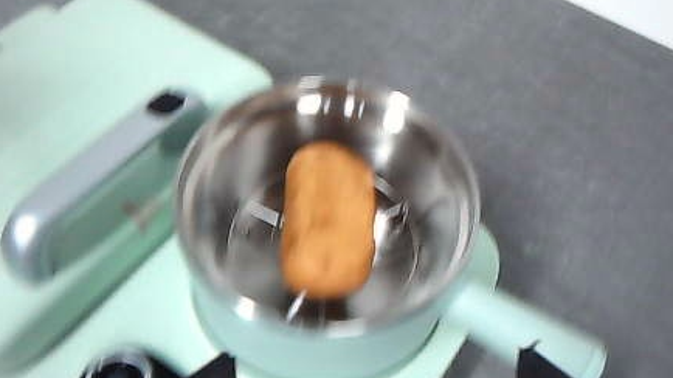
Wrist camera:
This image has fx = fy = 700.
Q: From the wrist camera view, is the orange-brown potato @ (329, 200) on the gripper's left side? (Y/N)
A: Y
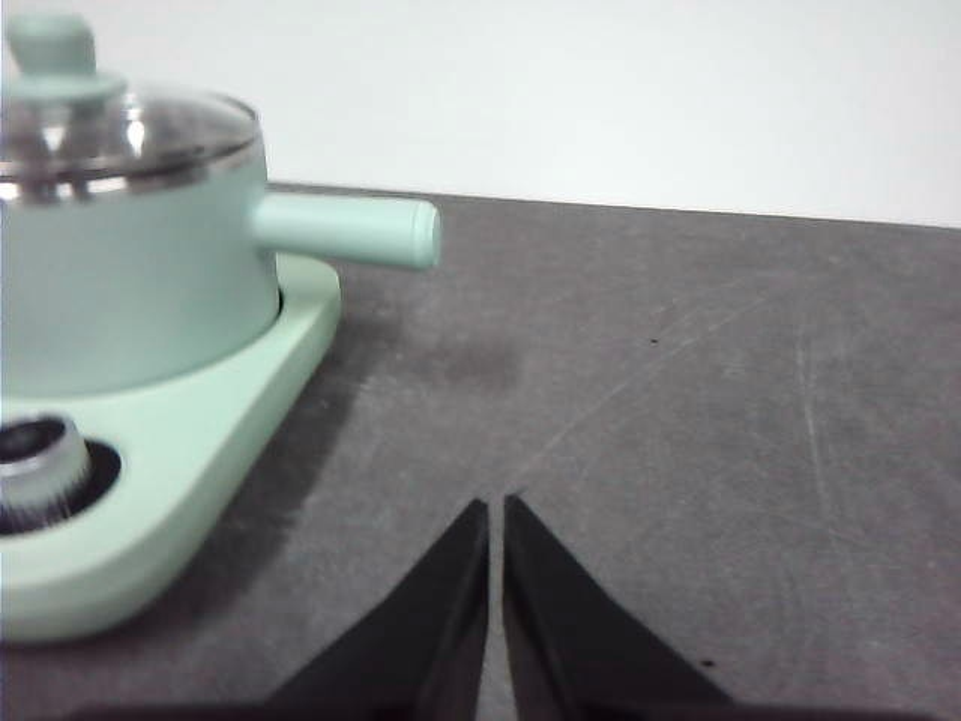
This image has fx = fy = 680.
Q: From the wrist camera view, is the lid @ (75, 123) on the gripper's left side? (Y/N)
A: Y
